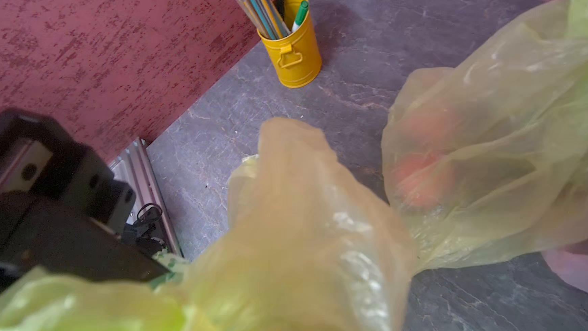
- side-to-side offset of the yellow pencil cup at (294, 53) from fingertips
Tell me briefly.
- About 4.3 centimeters right.
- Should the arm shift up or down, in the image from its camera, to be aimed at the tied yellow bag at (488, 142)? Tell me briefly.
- Move the hand up.
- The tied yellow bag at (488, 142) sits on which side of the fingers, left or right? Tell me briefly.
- Looks like right.
